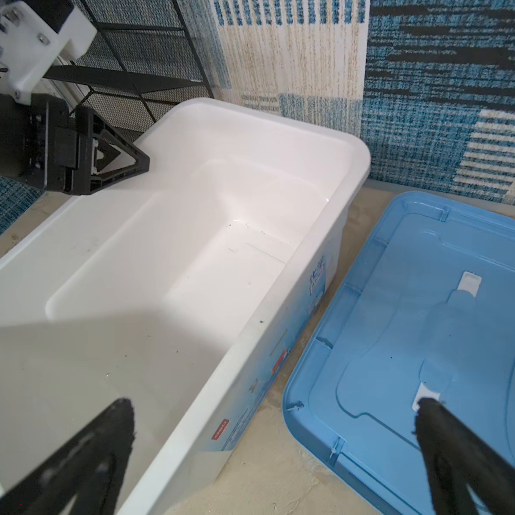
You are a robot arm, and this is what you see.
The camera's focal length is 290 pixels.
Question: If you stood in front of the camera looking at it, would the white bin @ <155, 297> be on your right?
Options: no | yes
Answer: yes

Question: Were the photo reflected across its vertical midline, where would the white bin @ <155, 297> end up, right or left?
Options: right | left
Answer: right

